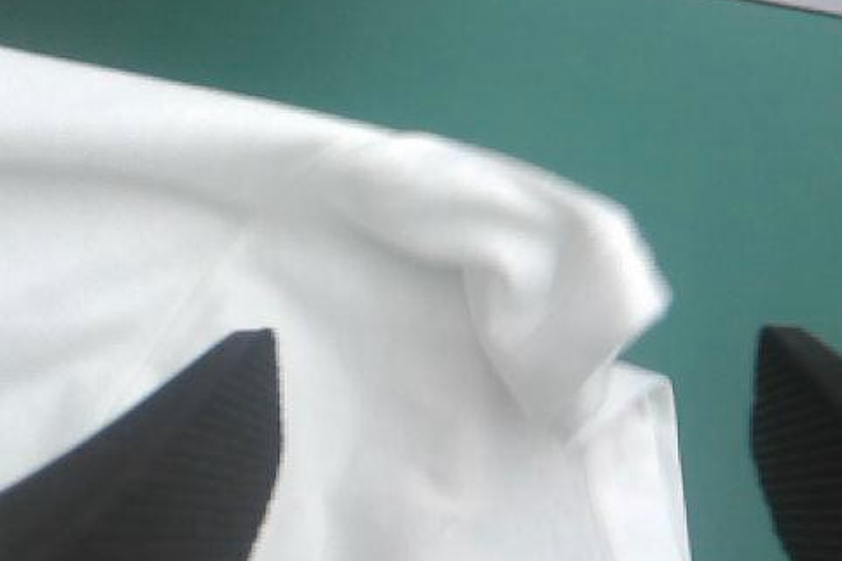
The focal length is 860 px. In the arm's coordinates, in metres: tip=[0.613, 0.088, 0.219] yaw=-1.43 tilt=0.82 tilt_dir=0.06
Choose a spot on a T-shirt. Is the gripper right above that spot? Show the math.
T-shirt: pixel (477, 469)
Where the gripper would land: (454, 486)
Gap right in the picture ≈ 0.007 m
Gap up in the picture ≈ 0.005 m
Picture right, in the arm's axes = (cos(yaw), sin(yaw)) = (cos(-1.43), sin(-1.43)) = (0.140, -0.990)
Picture up, in the arm's axes = (-sin(yaw), cos(yaw)) = (0.990, 0.140)
Move = gap right × picture right + gap up × picture up = 0.007 × (0.140, -0.990) + 0.005 × (0.990, 0.140) = (0.006, -0.006) m
Goal = tip + move = (0.613, 0.088) + (0.006, -0.006) = (0.619, 0.082) m
Length of the move = √(0.006² + (-0.006)²) = 0.008 m
Lined up (within 0.02 m)? 0.008 < 0.02, so yes
